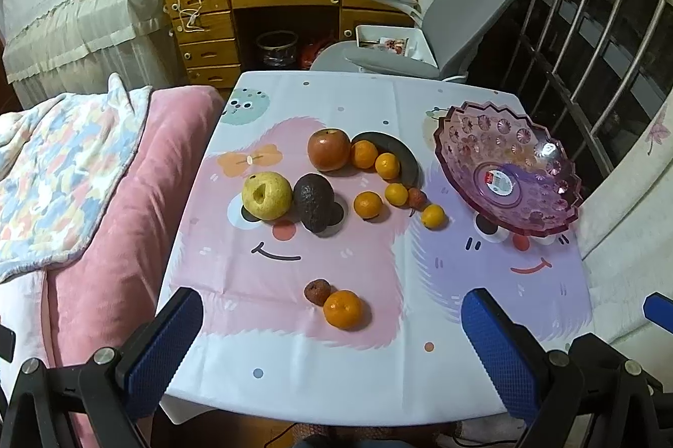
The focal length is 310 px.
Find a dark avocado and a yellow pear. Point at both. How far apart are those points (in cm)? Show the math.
Dark avocado: at (313, 201), depth: about 41.1 cm
Yellow pear: at (266, 196), depth: about 40.9 cm
Gap in the image plane: about 6.3 cm
Depth gap = 41.1 - 40.9 = 0.2 cm
Total distance = sqrt(gap in the image plane^2 + depth gap^2) = sqrt(6.3^2 + 0.2^2) = 6.3 cm
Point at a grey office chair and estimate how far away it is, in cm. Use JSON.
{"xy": [451, 29], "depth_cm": 73.2}
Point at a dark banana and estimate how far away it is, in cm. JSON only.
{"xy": [408, 159], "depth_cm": 47.7}
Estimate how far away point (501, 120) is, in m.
0.500
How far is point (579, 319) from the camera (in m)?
0.340
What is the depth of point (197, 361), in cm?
33.4
